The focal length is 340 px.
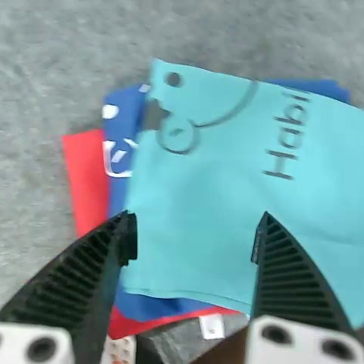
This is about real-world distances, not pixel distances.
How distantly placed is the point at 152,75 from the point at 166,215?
0.091 m

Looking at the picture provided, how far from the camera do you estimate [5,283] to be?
10.19 inches

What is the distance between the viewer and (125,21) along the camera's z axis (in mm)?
245

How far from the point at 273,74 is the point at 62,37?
160mm

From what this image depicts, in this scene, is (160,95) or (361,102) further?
(361,102)

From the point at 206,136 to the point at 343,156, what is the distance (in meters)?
0.088

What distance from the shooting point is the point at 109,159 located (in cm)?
22.7

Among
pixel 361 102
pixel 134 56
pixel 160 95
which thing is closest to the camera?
pixel 160 95

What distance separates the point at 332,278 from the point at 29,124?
22.5cm

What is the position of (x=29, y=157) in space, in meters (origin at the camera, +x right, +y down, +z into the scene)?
(-0.113, -0.018, 0.248)

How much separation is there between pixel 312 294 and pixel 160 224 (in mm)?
121

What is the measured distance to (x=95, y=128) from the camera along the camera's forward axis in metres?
0.253

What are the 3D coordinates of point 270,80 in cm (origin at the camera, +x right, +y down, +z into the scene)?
(6.5, -7.5, 25.9)

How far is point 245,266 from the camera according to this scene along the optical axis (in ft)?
0.687

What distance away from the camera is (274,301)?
9.1 cm

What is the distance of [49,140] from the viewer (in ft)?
0.815

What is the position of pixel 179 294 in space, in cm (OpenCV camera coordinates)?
(-0.2, 6.3, 19.5)

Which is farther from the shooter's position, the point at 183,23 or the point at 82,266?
the point at 183,23

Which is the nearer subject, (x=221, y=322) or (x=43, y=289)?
(x=43, y=289)

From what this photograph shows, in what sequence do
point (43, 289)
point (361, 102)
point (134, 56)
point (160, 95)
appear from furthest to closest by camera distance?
point (361, 102), point (134, 56), point (160, 95), point (43, 289)

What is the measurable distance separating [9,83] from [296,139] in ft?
0.658

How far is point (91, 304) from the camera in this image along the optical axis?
89 millimetres

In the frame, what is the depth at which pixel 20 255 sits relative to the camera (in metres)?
0.258
